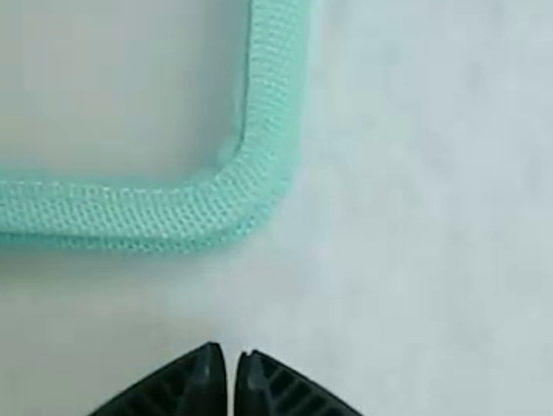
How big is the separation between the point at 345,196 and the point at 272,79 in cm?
3.3

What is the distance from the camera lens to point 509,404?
16.6cm

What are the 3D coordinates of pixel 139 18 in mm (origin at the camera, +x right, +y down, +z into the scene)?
(-34, -47, 181)

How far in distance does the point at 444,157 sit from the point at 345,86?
31 millimetres

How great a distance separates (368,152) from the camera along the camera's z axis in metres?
0.179

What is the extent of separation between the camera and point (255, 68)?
0.174m

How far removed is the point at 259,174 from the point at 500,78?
6.7cm

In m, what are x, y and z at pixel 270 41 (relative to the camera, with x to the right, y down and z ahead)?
(-0.001, -0.040, 0.175)

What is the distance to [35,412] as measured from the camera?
0.158m

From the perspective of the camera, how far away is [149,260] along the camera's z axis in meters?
0.168

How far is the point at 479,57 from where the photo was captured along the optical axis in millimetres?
186

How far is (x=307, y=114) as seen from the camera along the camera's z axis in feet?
0.593

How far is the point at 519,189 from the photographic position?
0.179 meters

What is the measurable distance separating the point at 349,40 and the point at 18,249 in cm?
9.7

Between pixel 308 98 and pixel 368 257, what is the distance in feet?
0.140

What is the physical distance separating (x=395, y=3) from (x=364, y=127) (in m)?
0.034

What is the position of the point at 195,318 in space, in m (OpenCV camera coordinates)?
(-0.019, 0.026, 0.166)

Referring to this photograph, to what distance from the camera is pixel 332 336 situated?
0.168m
